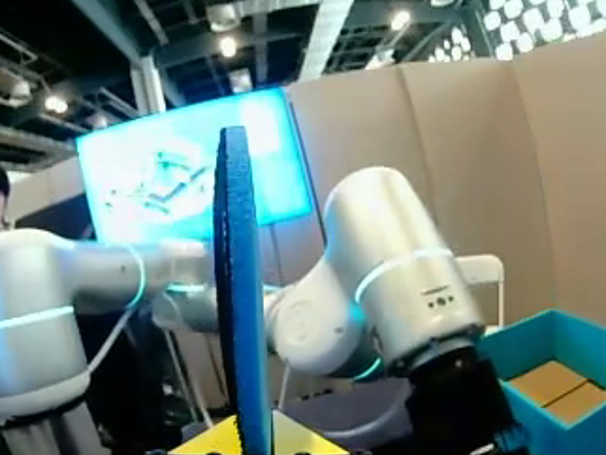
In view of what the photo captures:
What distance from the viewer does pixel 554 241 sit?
2169 millimetres

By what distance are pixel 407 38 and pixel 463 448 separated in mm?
7447

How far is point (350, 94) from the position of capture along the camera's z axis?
2055 mm

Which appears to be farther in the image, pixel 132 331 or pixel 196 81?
pixel 196 81

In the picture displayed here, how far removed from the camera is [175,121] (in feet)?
5.756

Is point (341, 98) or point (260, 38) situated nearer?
point (341, 98)

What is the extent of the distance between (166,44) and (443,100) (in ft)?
16.715

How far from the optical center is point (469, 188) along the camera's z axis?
212.0 centimetres

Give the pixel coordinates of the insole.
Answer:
(238, 373)

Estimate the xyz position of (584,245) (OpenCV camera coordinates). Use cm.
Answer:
(172.3, 5.6, 197.5)

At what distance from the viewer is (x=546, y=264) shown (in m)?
2.187

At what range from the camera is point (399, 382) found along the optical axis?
3.096 feet

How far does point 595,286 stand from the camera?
1.950 m

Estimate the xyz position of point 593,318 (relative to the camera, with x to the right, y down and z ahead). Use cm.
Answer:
(188.2, 51.2, 198.8)

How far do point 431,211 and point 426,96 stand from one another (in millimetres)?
643

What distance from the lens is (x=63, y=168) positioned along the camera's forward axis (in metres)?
2.188

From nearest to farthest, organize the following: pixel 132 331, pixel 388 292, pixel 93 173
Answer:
pixel 388 292 < pixel 93 173 < pixel 132 331

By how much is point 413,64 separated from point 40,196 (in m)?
2.438
